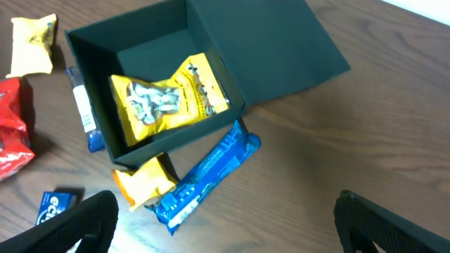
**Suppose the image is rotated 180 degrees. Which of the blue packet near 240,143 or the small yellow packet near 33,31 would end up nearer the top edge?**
the blue packet

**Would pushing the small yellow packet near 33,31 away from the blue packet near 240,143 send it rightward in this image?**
no

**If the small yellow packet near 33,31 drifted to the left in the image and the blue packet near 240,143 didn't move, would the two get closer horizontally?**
no

